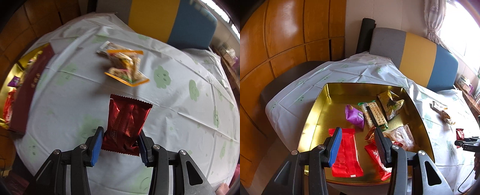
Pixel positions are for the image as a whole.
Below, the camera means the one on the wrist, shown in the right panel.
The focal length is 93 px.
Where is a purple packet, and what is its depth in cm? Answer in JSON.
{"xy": [355, 117], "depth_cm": 21.2}
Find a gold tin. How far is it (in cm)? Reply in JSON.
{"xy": [312, 114], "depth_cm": 21.0}
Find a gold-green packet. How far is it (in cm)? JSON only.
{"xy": [391, 105], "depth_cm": 24.4}
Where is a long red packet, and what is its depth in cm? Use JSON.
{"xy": [347, 153], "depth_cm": 17.2}
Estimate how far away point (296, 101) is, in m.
0.300
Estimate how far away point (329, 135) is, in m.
0.214
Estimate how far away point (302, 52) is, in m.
0.664
